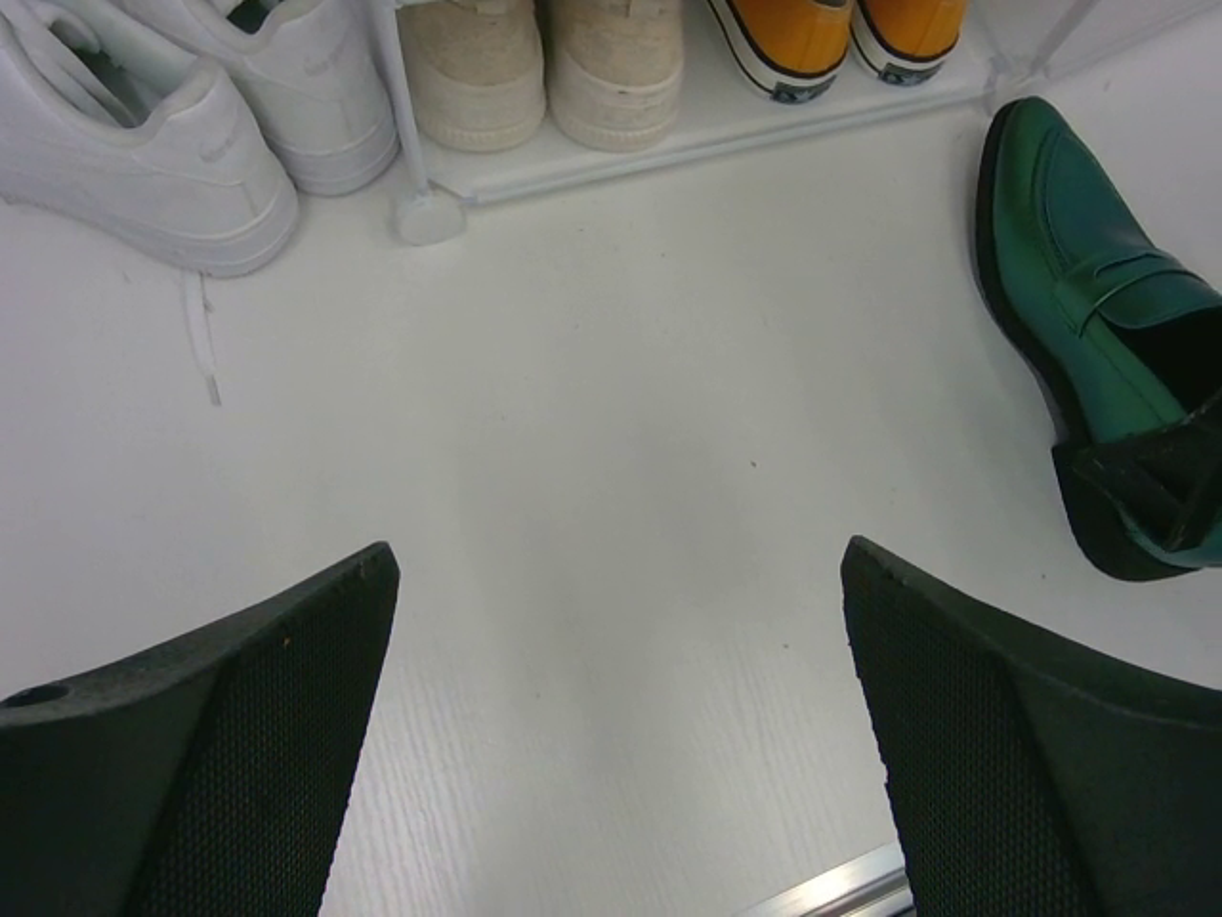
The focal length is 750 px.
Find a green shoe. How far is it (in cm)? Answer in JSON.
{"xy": [1114, 323], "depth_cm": 39.3}
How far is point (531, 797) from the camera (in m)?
0.36
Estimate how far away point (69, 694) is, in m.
0.08
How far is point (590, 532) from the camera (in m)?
0.40
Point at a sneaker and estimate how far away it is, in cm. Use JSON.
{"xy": [617, 62], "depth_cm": 40.2}
